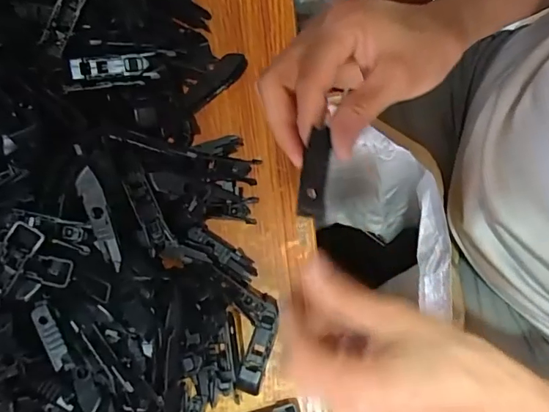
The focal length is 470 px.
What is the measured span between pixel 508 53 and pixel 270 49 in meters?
0.19

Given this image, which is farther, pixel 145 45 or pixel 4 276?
pixel 145 45

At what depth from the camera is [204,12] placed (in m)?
0.40

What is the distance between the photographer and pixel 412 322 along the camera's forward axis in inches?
9.56

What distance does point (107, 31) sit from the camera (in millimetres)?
343

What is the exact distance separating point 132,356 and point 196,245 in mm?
90

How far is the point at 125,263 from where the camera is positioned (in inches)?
11.82

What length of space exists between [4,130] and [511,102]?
331 millimetres

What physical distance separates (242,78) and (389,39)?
0.17 m

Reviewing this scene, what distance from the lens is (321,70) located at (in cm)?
23.9

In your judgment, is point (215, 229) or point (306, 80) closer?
point (306, 80)

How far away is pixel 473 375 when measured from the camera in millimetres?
235

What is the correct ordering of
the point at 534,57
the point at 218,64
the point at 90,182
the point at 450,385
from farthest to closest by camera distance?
the point at 218,64, the point at 534,57, the point at 90,182, the point at 450,385

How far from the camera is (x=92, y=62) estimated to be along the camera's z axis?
330 mm

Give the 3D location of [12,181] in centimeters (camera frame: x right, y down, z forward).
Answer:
(-16.3, -1.5, 29.2)

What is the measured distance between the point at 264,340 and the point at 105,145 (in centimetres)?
17.1

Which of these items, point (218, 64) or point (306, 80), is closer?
point (306, 80)

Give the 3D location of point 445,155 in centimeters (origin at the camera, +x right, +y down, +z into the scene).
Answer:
(17.1, -5.0, 47.8)

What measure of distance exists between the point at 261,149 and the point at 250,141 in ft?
0.04

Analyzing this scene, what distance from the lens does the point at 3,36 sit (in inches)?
12.76

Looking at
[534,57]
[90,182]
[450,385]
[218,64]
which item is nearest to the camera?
[450,385]

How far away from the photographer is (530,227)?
0.953 feet

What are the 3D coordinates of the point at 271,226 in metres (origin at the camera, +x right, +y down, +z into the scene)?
(-0.002, 0.015, 0.360)
